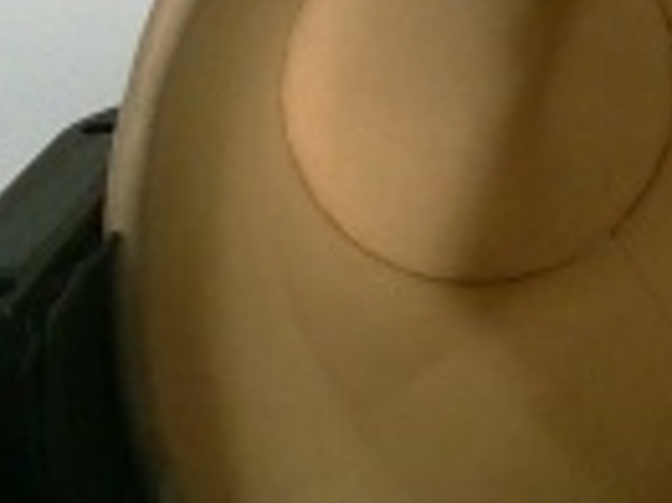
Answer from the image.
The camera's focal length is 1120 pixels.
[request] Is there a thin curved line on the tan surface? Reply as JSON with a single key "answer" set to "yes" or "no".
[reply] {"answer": "yes"}
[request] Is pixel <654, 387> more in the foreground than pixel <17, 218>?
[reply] nope
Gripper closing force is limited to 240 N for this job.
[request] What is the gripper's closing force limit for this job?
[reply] 240 N
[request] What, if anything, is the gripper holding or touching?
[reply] A dark part at the left meets the edge of a tan object in view, but whether it is gripping or touching it can't be made out.
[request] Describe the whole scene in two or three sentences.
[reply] A smooth tan surface with a curved left edge fills most of this blurry close-up, and a thin dark curved line marks out a rounded area on it. A dark, angular part sits at the left edge, with a pale grey patch above it. Soft shadows fall across the tan surface.
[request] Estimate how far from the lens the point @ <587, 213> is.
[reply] 153 mm
